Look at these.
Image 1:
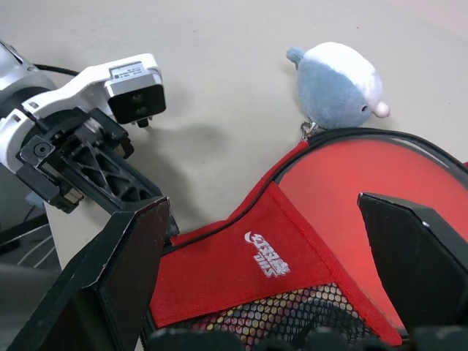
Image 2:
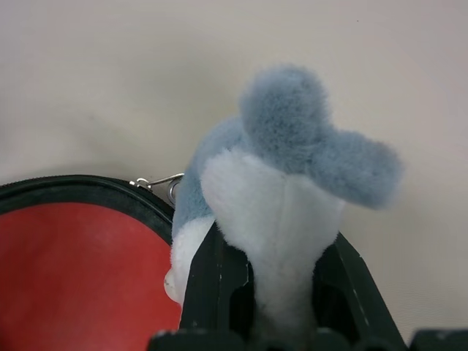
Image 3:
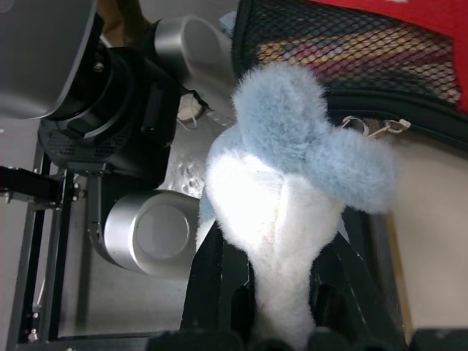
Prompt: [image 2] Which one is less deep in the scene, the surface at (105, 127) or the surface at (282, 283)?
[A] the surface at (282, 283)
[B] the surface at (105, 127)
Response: [A]

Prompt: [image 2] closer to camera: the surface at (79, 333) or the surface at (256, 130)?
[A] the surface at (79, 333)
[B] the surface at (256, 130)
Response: [B]

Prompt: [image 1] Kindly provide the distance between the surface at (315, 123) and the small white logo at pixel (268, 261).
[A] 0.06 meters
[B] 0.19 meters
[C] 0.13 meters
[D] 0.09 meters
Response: [C]

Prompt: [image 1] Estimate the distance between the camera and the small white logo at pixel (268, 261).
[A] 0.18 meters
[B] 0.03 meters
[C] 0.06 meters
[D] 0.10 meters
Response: [A]

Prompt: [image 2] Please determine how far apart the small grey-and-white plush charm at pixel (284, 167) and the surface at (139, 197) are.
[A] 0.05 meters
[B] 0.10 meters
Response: [B]

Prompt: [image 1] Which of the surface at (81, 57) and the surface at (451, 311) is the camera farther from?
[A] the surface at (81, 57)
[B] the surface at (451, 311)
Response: [A]

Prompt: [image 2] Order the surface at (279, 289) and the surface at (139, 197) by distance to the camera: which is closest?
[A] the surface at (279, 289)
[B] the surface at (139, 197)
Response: [A]

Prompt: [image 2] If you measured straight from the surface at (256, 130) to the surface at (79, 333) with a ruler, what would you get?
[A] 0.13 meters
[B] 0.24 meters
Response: [A]

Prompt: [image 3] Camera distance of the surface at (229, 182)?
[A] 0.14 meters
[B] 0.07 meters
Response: [B]

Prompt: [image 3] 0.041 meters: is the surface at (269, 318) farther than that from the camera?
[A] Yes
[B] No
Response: [A]

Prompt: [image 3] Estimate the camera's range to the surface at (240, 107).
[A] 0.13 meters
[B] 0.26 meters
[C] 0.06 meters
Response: [C]

